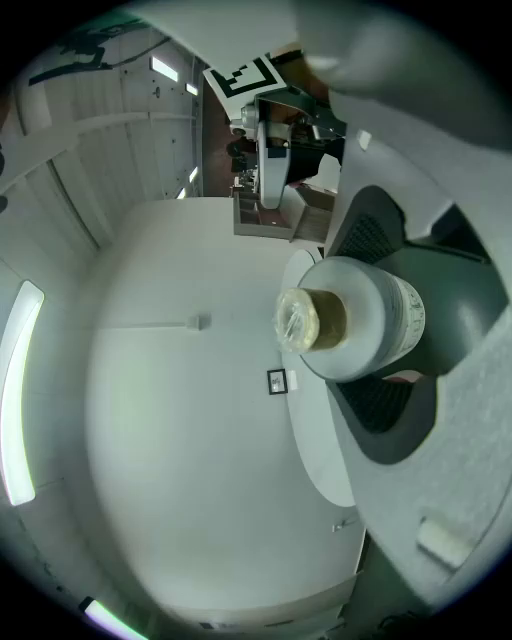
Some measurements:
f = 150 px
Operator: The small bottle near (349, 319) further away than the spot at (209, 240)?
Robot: no
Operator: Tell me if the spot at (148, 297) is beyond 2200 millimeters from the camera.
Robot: no
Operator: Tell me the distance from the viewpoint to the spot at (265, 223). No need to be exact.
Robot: 1442 millimeters
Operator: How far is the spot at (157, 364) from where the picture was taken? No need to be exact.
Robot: 856 millimeters
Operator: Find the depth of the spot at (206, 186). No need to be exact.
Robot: 3863 millimeters
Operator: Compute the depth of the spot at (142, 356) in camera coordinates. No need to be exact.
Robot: 857 millimeters
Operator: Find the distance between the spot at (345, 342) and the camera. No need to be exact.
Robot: 61 millimeters
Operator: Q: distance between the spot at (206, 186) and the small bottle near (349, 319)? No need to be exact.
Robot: 5990 millimeters
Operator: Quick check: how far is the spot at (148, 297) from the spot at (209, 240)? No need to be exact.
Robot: 809 millimeters
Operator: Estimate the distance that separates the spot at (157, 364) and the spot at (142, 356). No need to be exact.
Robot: 129 millimeters
